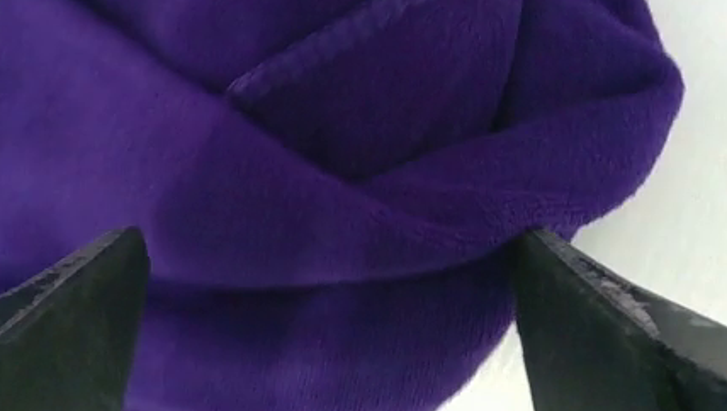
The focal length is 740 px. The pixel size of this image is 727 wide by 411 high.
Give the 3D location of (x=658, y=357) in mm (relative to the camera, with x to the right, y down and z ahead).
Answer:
(33, 17, 84)

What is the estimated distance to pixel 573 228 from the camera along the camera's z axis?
0.15m

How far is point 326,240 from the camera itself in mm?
148

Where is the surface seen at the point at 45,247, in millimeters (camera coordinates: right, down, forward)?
(-79, 10, 181)

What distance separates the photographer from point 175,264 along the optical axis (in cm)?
15.9

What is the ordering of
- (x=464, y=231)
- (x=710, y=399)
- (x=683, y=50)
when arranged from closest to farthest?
(x=710, y=399), (x=464, y=231), (x=683, y=50)

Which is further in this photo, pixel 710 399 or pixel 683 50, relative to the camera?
pixel 683 50

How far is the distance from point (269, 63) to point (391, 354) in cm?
6.4

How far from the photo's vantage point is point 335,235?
147 mm

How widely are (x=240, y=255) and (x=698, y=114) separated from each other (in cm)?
11.3

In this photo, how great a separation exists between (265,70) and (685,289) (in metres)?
0.11

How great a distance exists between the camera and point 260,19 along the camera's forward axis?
0.15 metres

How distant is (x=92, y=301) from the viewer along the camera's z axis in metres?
0.11

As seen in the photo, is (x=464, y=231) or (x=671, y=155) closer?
(x=464, y=231)

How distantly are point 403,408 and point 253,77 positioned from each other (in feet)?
0.24

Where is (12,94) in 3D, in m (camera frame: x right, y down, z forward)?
(-0.095, -0.030, 0.193)

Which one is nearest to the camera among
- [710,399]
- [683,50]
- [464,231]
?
[710,399]

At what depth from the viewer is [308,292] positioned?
0.513 feet

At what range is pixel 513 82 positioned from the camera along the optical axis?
0.16 meters

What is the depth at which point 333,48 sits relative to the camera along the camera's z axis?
0.14 meters

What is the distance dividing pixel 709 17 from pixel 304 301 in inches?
4.56

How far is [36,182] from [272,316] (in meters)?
0.07
